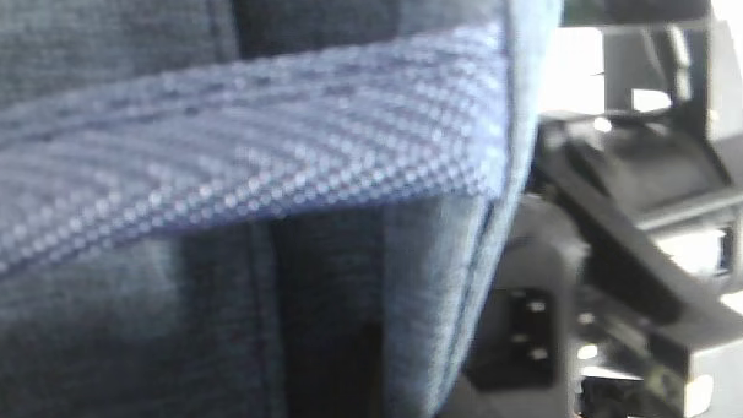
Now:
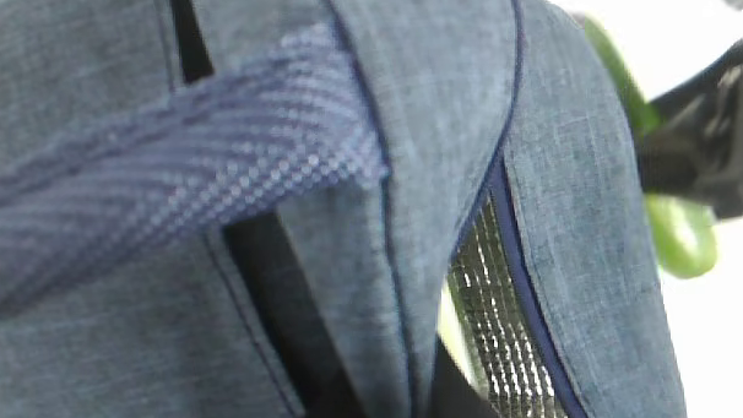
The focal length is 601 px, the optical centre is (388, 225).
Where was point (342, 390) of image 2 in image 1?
on the gripper
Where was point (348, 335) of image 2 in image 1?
moved
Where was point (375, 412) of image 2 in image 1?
on the gripper
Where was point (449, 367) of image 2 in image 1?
on the gripper
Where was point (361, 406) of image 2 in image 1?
on the gripper
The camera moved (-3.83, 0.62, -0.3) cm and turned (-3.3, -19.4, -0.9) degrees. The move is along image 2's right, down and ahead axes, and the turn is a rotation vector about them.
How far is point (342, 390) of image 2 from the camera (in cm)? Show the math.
Same point in image 1: it moves with the camera, so can't triangulate
Estimated depth ≈ 9.0 cm
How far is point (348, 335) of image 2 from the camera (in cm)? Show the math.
Same point in image 1: it moved, so can't triangulate
Estimated depth ≈ 9.0 cm
